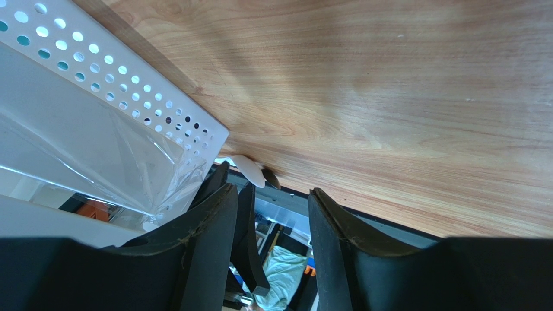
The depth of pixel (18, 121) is 12.6 centimeters.
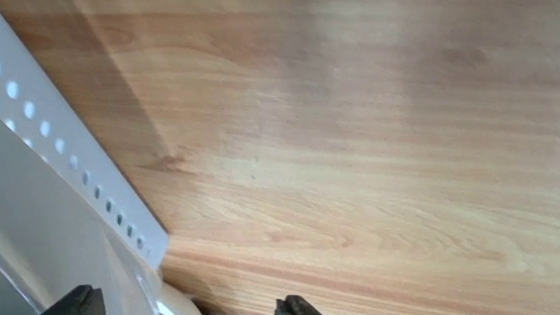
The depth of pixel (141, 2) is 15.8 centimeters.
